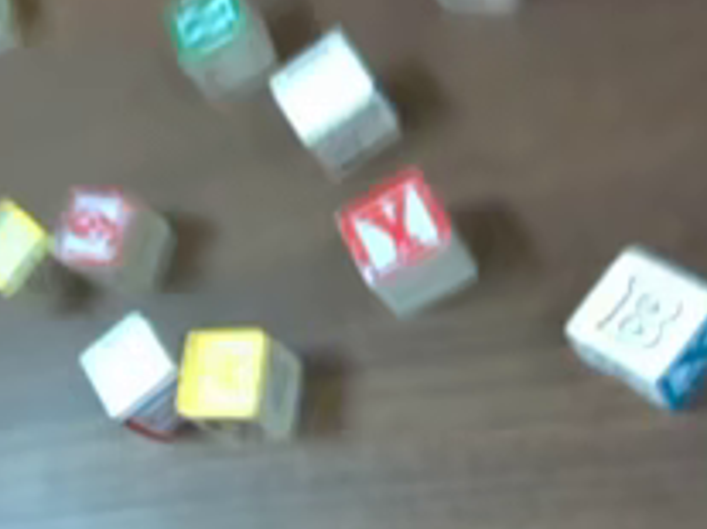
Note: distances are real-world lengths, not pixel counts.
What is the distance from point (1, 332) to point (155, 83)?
126mm

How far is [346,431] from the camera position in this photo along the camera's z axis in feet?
1.26

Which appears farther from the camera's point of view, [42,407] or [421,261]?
[42,407]

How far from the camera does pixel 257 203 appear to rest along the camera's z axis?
43.6cm

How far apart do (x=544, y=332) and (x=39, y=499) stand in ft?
0.66

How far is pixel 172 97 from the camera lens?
18.66 inches

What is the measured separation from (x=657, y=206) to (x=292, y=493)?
14.8cm

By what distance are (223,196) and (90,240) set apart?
0.186 feet

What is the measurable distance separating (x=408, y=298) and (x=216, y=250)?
8.7 cm

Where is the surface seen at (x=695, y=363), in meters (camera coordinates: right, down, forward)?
(0.094, 0.029, 0.338)

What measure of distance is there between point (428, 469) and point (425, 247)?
2.81 inches

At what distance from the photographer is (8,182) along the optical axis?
1.622 feet

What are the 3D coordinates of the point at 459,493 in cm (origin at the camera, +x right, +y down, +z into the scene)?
(3.2, 7.3, 36.1)

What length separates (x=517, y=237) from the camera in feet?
1.28

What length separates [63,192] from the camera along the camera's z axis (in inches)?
18.81

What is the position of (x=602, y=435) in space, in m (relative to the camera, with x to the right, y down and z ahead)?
(0.073, 0.052, 0.352)

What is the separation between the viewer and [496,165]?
0.40 meters

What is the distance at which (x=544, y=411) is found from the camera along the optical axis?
36.2 centimetres

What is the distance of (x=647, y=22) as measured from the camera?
1.330ft

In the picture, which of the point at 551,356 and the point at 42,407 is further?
the point at 42,407
